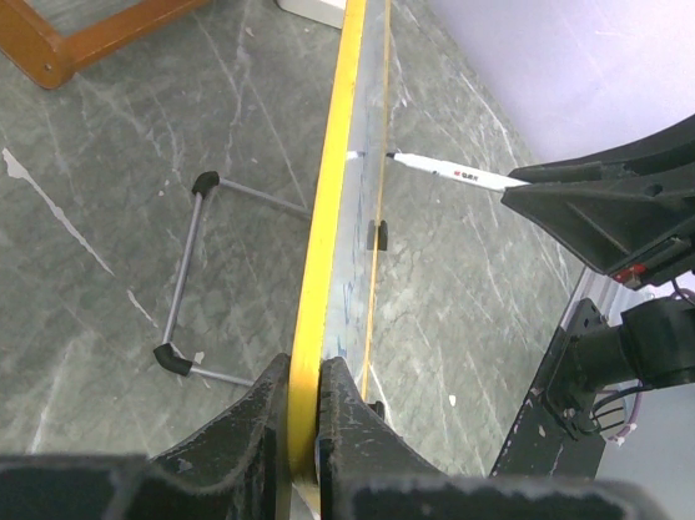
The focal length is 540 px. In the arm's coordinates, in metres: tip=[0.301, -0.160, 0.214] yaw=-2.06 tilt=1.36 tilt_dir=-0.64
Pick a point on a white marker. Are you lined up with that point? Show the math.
White marker: at (452, 171)
Where the gripper would land if lowered vertically: (112, 457)
Gap right in the picture ≈ 0.138 m
Gap up in the picture ≈ 0.169 m
Picture right, in the arm's axes = (cos(yaw), sin(yaw)) = (cos(-2.06), sin(-2.06)) = (-0.470, -0.883)
Picture up, in the arm's axes = (-sin(yaw), cos(yaw)) = (0.883, -0.470)
Move = gap right * picture right + gap up * picture up = 0.138 * (-0.470, -0.883) + 0.169 * (0.883, -0.470) = (0.084, -0.201) m
Target = tip + move = (0.301, -0.160) + (0.084, -0.201) = (0.385, -0.361) m
Length of the move = sqrt(0.084^2 + (-0.201)^2) = 0.218 m
Lined up (within 0.02 m)? 0.218 >= 0.02, so no
